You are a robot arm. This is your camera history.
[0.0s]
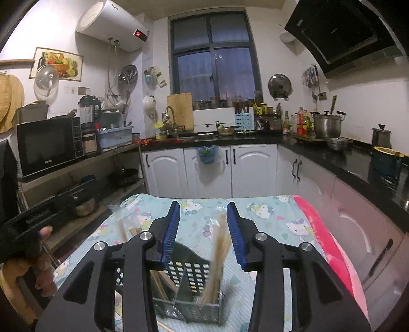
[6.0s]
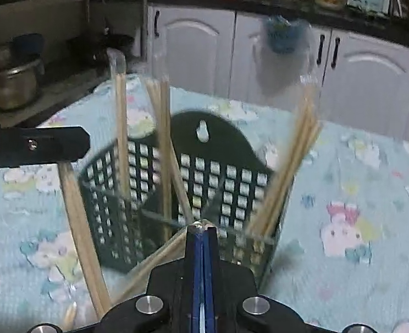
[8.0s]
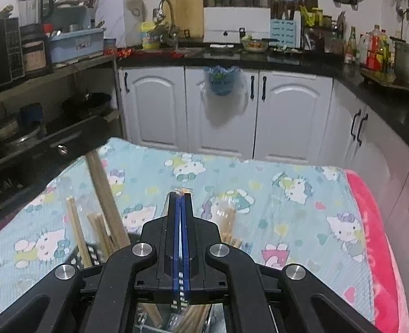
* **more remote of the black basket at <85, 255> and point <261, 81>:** point <261, 81>
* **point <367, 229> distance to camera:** 0.41 metres
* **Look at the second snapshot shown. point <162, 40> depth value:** 1.51 metres
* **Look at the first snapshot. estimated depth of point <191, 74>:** 1.84 metres
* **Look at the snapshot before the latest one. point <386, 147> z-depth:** 0.60 metres
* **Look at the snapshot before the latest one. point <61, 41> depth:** 1.46 metres
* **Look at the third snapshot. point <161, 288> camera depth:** 0.07 metres
